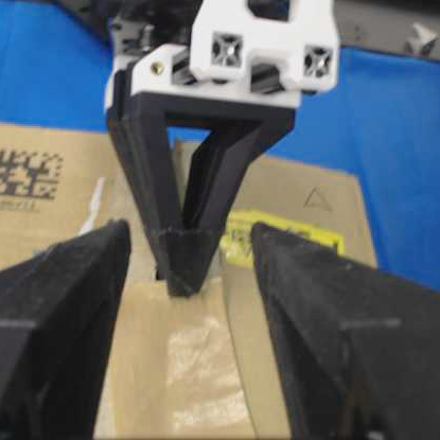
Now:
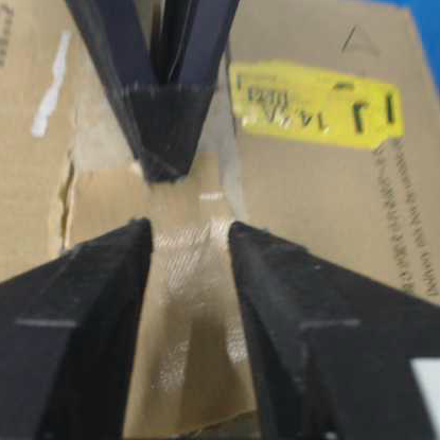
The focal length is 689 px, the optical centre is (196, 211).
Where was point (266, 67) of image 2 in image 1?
[247, 215]
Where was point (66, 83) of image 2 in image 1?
[99, 216]
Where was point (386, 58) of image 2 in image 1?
[336, 214]
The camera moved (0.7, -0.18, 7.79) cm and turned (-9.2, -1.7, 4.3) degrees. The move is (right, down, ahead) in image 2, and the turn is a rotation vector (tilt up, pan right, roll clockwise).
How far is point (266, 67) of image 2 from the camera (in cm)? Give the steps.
Match in image 1: (247, 215)
Lens distortion: small
Without the rotation = (247, 215) rotated by (9.2, 1.7, -4.3) degrees = (264, 99)
Shift in y = 99 - 67 = 32 px
Pixels from centre = 99 - 211 = -112 px
Depth = (focal length * move down - pixels from centre * move ahead) / shift = (689 * (-0.18) - (-112) * 7.79) / 32 = (-124.02 - (-872.48)) / 32 = 748.46 / 32 = 23.4 cm
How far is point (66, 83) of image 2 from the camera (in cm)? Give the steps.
Match in image 1: (99, 216)
Lens distortion: small
Without the rotation = (99, 216) rotated by (9.2, 1.7, -4.3) degrees = (115, 111)
Shift in x = 115 - 66 = 49 px
Pixels from centre = 115 - 196 = -81 px
Depth = (focal length * move right - pixels from centre * move ahead) / shift = (689 * 0.7 - (-81) * 7.79) / 49 = (482.3 - (-630.99)) / 49 = 1113.29 / 49 = 22.7 cm
